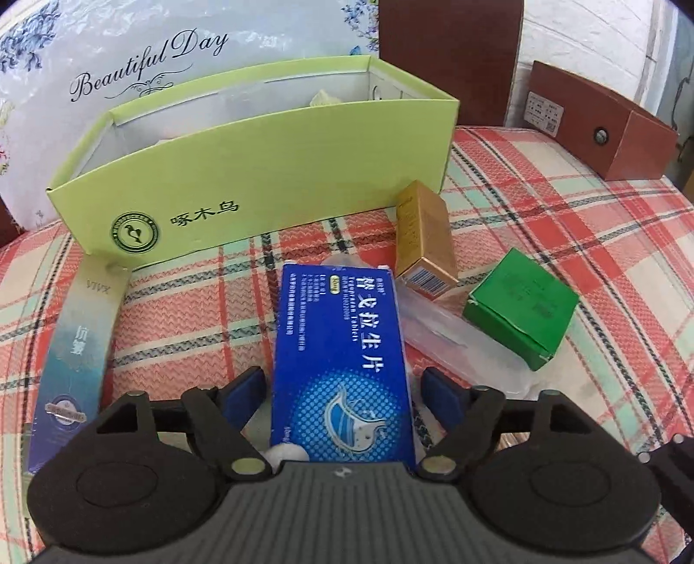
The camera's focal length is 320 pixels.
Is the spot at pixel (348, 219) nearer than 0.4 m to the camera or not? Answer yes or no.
Yes

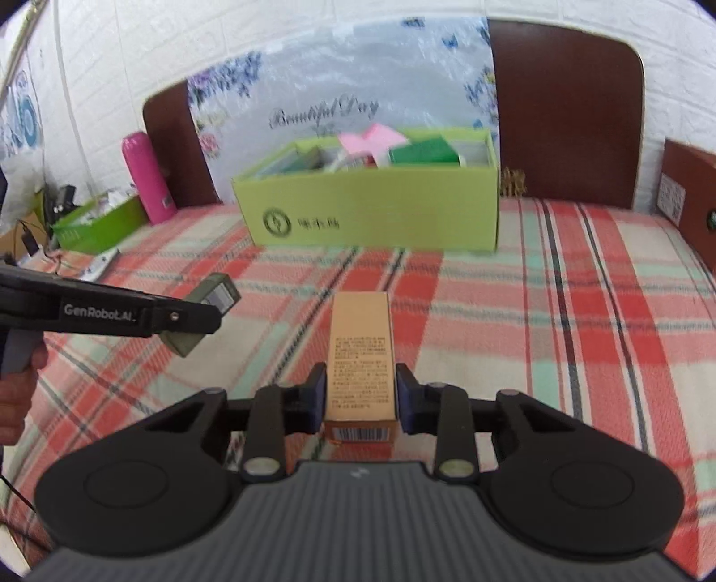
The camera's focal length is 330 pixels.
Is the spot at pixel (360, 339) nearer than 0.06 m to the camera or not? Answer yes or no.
No

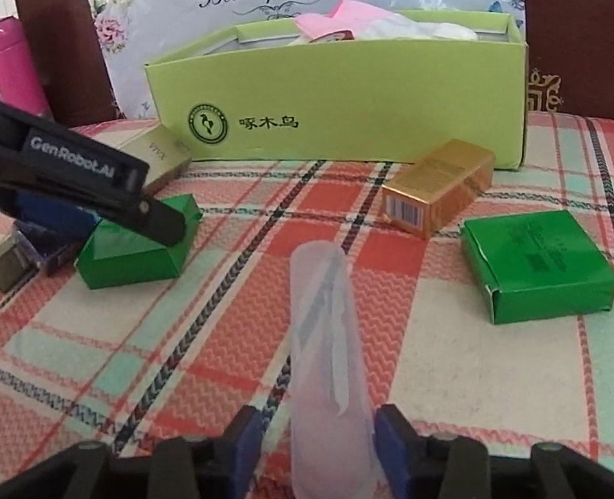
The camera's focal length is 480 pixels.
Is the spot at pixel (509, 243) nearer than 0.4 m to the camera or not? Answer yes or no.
Yes

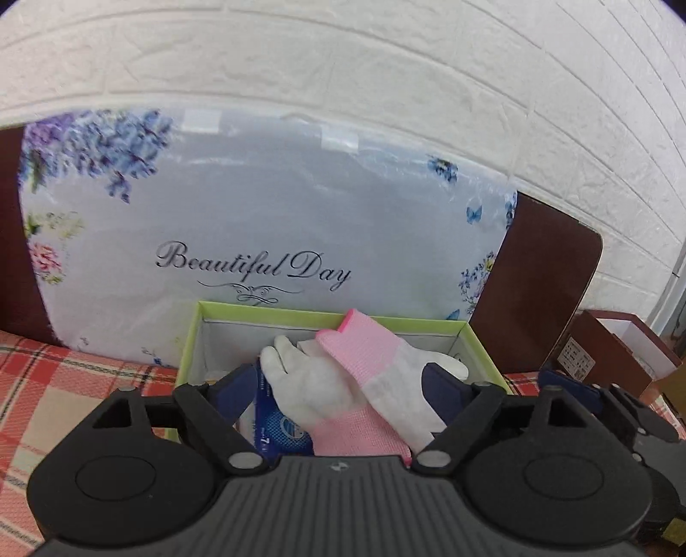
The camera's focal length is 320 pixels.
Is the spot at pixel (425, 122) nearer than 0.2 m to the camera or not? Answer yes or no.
No

